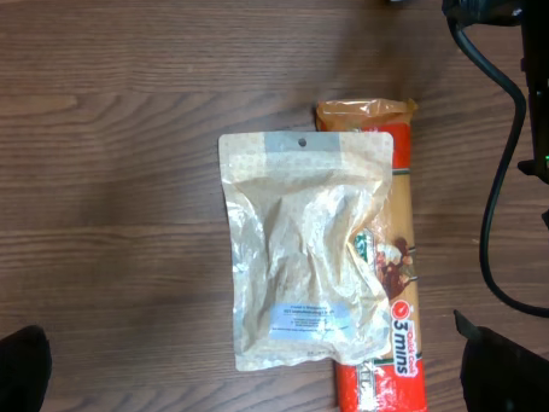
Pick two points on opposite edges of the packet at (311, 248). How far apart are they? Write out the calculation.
Physical size: about 21.8 cm
Opposite edges: (305, 133), (318, 359)
Size in the image = sqrt((318 - 305)^2 + (359 - 133)^2) = 226 px
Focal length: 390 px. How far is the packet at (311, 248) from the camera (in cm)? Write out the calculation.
Depth = focal length * physical size / size in the image = 390 * 21.8 / 226 = 37.6 cm
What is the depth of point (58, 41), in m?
0.361
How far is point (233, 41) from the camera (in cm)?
38.0
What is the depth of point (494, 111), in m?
0.415
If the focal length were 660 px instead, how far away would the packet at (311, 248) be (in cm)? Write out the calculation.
Depth = focal length * physical size / size in the image = 660 * 21.8 / 226 = 63.7 cm
